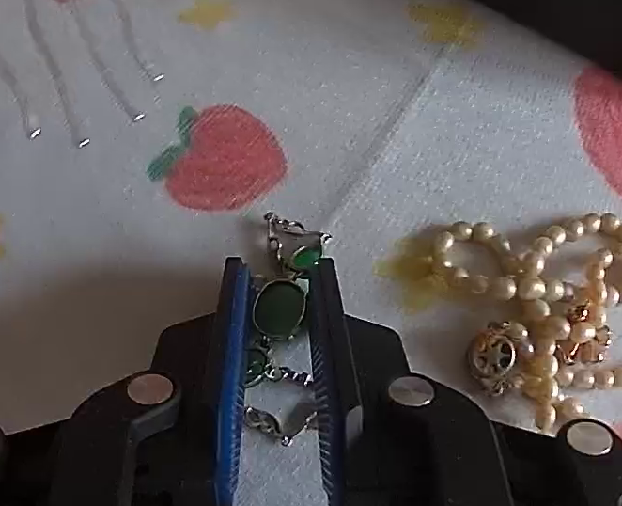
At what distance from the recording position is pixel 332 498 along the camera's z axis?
0.270ft

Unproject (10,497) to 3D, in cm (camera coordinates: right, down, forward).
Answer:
(-4.1, 3.7, 7.0)

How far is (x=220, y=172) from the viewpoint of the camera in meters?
0.151

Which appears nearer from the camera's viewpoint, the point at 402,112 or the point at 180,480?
the point at 180,480

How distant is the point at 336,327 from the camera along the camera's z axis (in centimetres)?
10.1

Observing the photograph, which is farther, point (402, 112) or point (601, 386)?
point (402, 112)

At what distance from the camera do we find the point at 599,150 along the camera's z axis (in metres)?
0.159

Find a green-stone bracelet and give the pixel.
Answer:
(279, 308)

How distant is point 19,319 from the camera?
0.420 feet

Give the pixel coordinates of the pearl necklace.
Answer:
(574, 309)

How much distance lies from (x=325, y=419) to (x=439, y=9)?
153mm

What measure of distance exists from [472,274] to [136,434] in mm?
85

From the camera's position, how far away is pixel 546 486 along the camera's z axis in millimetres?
75

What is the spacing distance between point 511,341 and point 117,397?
0.085 metres

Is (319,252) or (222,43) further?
(222,43)

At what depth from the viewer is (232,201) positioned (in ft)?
0.483

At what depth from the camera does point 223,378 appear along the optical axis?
0.089m

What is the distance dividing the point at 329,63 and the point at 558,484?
0.138 metres

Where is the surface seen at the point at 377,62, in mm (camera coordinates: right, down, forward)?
(21, -59, 172)
